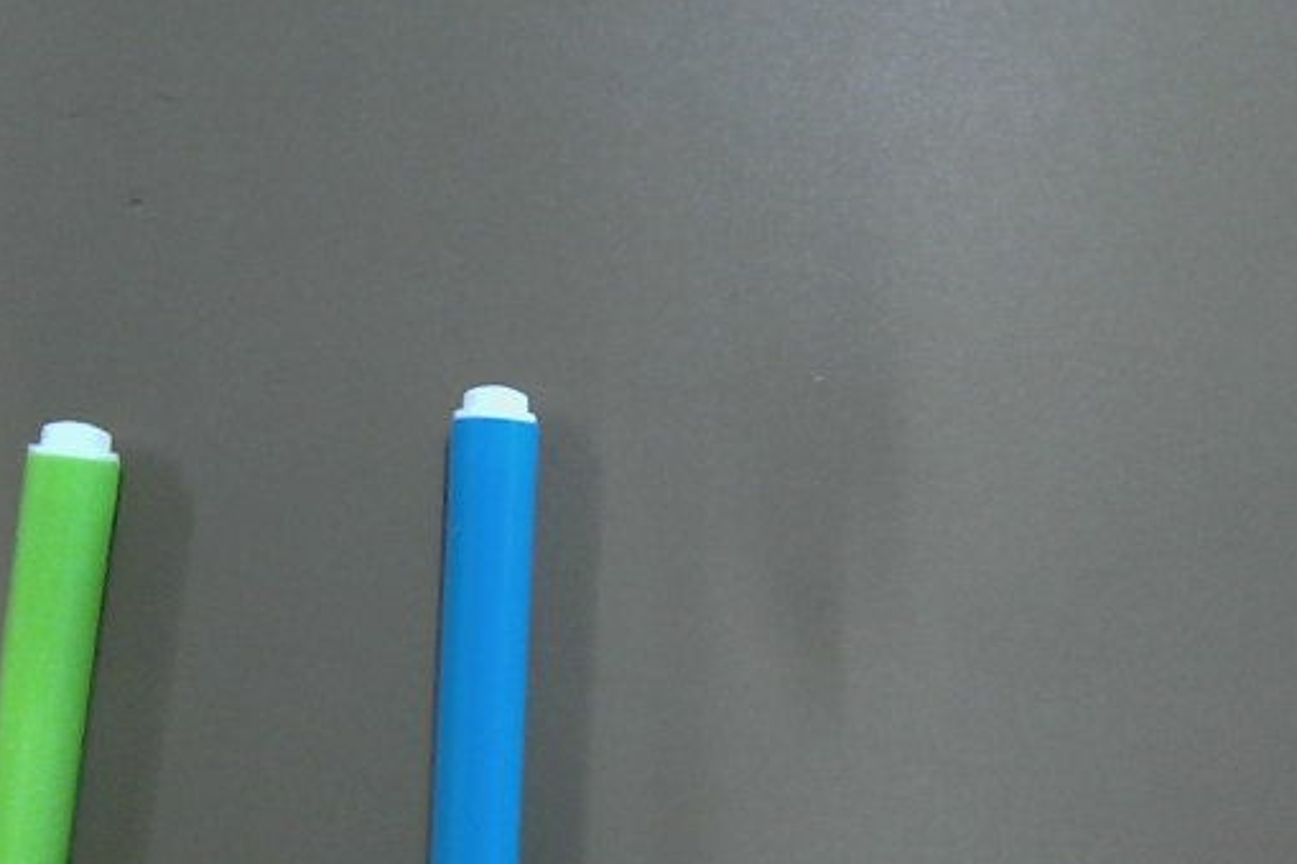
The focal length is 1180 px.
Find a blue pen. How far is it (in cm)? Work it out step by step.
Pixel: (475, 768)
Edge pixels: (436, 718), (523, 722)
Apparent span = sqrt((523 - 436)**2 + (722 - 718)**2) = 87 px
True span ~ 1.5 cm
Depth = focal length * true span / apparent span = 1180 * 1.5 / 87 = 20.3 cm
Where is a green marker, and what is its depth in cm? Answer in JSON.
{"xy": [72, 470], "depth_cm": 20.9}
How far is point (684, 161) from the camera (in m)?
0.229
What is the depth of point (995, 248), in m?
0.228
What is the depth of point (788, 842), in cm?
21.9
